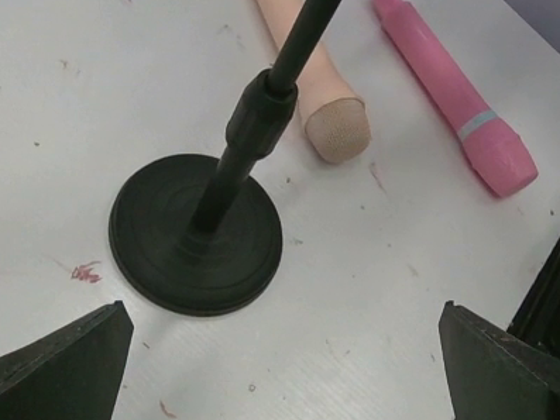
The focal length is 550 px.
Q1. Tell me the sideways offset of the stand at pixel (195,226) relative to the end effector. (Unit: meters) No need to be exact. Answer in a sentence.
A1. With respect to the gripper tips, the lateral displacement of the stand at pixel (195,226) is 0.06m left.

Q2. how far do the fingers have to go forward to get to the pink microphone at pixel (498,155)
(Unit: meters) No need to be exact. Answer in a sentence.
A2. The approach-axis offset between the TCP and the pink microphone at pixel (498,155) is 0.27m.

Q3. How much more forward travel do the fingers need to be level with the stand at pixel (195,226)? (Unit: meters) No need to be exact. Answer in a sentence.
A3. Depth-wise, along the approach, the stand at pixel (195,226) lies in front of the fingers by 0.15m.

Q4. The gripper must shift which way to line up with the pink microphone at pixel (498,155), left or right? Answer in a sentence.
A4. From the hand's current position, the pink microphone at pixel (498,155) is to the right.

